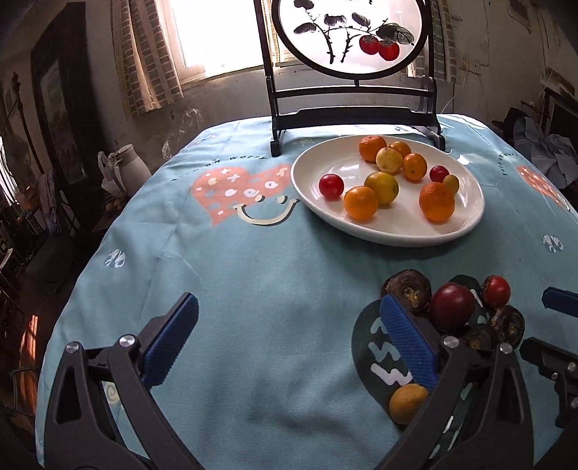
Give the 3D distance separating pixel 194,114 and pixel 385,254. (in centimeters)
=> 104.9
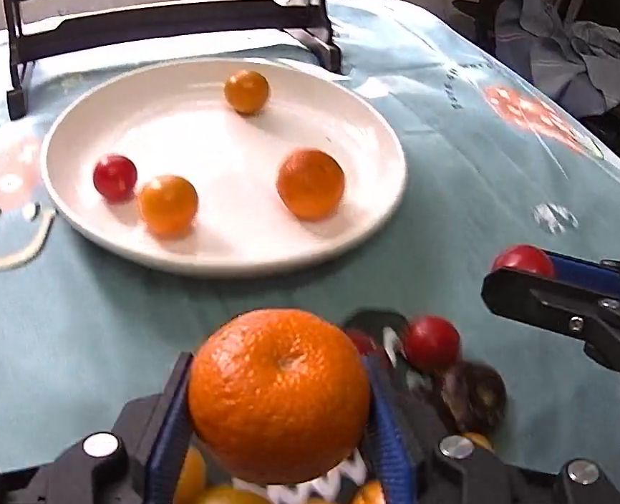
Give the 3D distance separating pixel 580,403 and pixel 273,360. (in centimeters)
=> 22.8
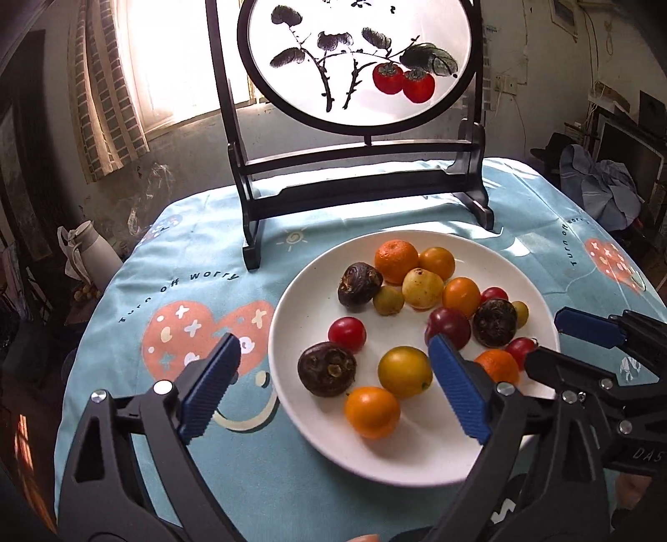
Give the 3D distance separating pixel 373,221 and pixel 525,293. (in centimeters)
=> 22.4
